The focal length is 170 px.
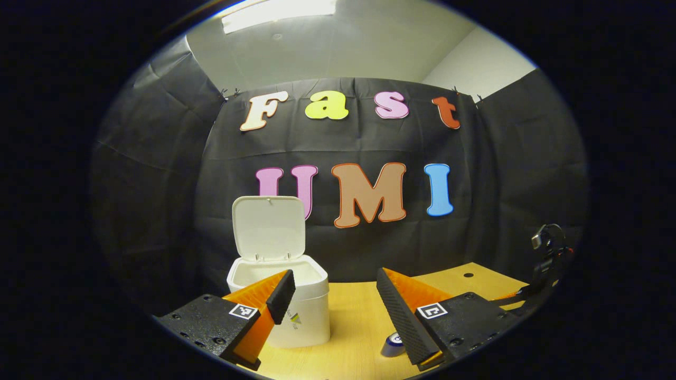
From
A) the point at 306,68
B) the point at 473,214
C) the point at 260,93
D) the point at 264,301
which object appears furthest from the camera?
the point at 306,68

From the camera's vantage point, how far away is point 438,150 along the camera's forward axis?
2.220 feet

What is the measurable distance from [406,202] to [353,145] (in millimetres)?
366

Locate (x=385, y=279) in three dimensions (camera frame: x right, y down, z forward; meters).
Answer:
(0.039, 0.082, 0.116)

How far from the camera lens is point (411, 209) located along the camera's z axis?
67.7 cm

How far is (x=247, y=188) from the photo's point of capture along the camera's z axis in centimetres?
72.1

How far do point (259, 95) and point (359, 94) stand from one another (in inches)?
24.89

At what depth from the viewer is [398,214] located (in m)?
0.677

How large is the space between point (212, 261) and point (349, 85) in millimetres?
1396

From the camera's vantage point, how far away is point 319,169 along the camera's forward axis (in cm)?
70.2

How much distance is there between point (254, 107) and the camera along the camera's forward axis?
2.617ft

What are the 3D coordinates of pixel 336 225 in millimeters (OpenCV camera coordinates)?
(-8, 160, 682)

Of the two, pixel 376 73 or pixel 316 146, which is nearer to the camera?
pixel 316 146

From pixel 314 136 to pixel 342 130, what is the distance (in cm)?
13.5

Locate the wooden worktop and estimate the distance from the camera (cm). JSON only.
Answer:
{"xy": [354, 316], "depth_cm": 40.0}

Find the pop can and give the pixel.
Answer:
[393,344]

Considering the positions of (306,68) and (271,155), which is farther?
(306,68)

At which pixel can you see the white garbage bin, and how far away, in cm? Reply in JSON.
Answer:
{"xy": [296, 311], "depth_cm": 23.4}

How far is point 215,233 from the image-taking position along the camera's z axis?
0.691 m

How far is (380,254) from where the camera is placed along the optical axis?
2.208 ft
